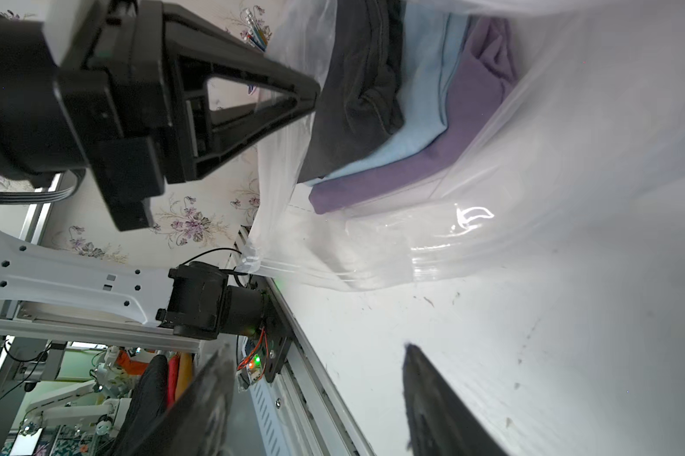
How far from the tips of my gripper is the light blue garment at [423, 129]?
about 7.0 inches
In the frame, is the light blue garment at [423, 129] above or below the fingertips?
above
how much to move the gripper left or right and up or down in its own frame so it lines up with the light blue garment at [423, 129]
right 3.2 inches / up 1.2 inches
